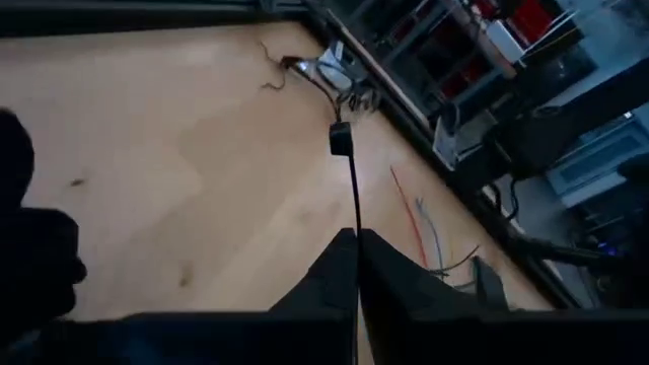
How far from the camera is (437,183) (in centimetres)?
50.7

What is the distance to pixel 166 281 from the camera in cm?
16.1

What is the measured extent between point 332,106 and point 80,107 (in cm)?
26.7

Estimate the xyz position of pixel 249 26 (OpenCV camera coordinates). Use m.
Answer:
(-0.087, -0.180, 0.371)

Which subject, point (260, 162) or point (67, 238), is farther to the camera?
point (260, 162)

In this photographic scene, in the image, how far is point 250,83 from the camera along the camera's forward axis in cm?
30.9

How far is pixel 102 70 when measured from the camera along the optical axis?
205 mm

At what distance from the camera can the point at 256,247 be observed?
20.9 cm

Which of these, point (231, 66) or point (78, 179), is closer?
point (78, 179)

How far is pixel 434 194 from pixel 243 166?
31.6 cm

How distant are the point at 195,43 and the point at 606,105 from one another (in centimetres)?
47.2

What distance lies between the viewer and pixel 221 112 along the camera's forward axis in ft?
0.849

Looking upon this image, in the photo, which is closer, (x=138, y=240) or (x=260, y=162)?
(x=138, y=240)

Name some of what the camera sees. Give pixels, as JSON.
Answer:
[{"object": "ziptie", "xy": [355, 191]}]

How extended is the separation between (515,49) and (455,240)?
7.885 feet

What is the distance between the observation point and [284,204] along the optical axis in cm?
25.0

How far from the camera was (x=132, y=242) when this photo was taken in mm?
160

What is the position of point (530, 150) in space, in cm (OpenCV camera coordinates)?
(28.7, -4.9, 45.7)
